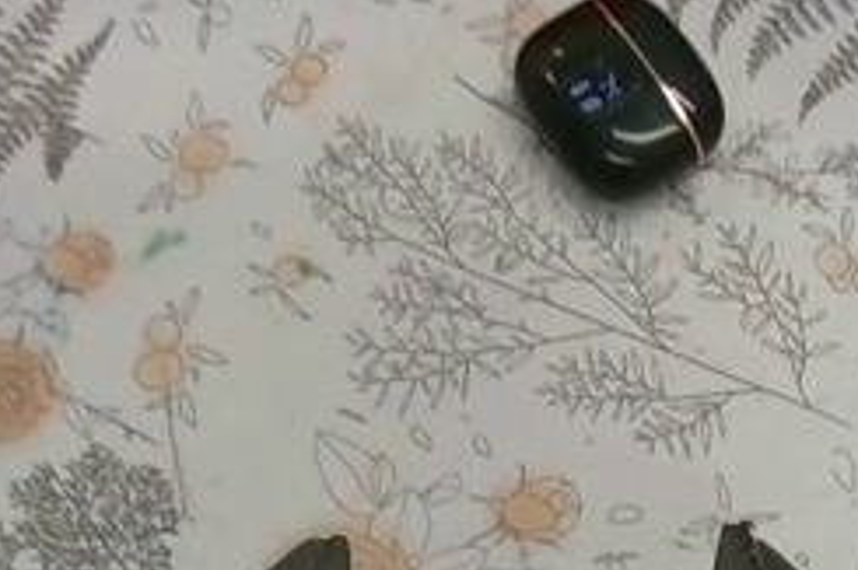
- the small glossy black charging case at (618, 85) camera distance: 342mm.
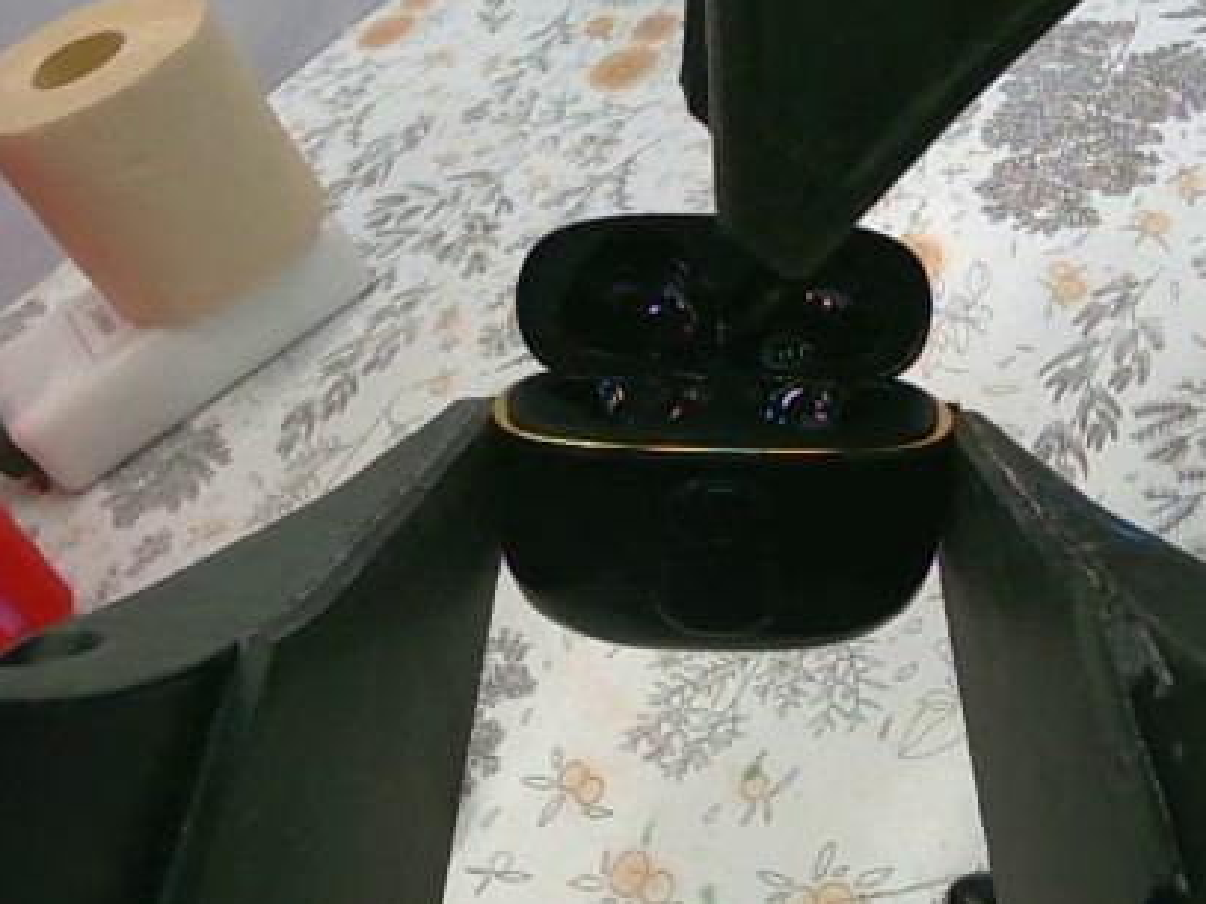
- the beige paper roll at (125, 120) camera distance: 445mm.
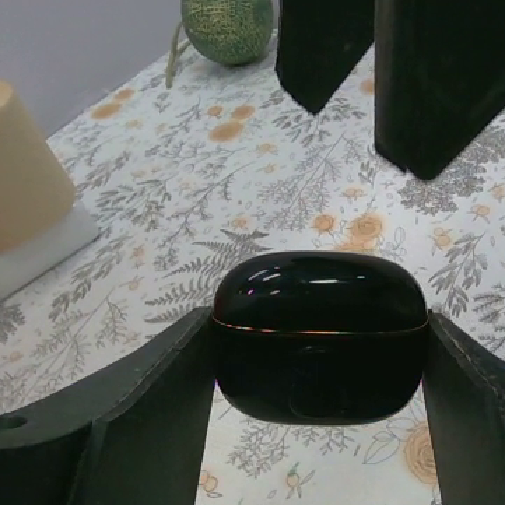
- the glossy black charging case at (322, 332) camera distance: 126mm.
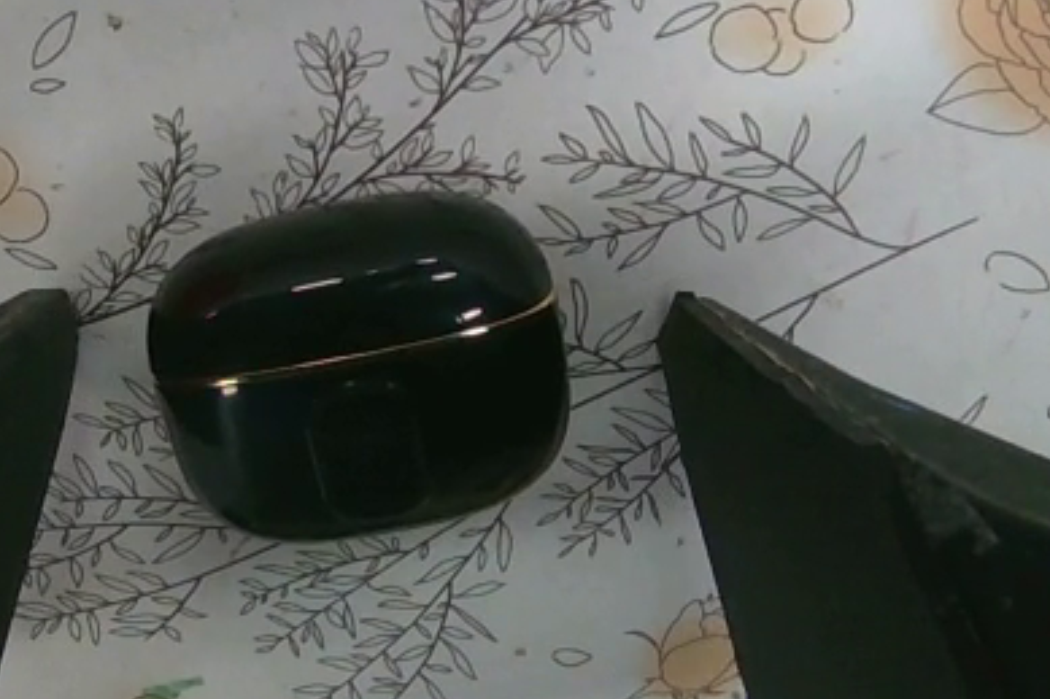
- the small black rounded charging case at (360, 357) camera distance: 129mm.
